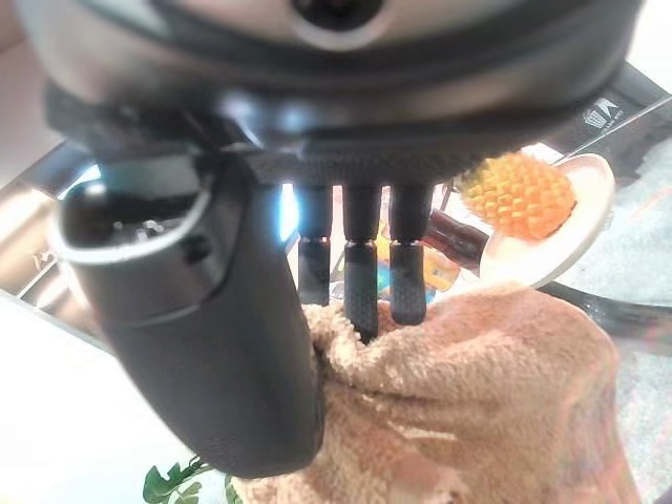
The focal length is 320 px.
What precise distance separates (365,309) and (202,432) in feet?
0.20

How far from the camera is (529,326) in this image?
10.2 centimetres

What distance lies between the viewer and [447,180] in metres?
0.07

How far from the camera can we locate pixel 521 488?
0.298ft

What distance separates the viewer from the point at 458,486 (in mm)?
87

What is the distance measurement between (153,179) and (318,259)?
0.282ft

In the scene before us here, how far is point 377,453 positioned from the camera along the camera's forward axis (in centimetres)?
8.7

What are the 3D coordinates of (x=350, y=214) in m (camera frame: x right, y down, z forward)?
(0.005, -0.018, 0.120)

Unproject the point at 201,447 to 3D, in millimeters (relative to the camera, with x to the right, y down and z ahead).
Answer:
(-31, 42, 71)

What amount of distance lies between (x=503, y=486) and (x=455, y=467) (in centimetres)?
1.6

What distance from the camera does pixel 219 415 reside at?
65 mm

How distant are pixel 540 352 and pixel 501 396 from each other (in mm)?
20

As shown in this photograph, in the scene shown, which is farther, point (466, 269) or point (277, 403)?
point (466, 269)

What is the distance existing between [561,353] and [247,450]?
96mm

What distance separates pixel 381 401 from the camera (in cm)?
9.1

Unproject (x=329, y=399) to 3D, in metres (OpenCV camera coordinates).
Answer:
(-0.002, 0.041, 0.094)

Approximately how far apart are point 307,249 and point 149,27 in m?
0.10

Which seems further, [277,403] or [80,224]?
[277,403]

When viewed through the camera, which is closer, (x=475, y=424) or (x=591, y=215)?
(x=475, y=424)

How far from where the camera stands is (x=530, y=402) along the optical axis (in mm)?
93

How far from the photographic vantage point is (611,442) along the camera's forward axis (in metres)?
0.10

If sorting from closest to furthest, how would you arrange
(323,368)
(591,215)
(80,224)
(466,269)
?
1. (80,224)
2. (323,368)
3. (591,215)
4. (466,269)

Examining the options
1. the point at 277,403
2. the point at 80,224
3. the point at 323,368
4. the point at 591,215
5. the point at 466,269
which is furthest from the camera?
the point at 466,269
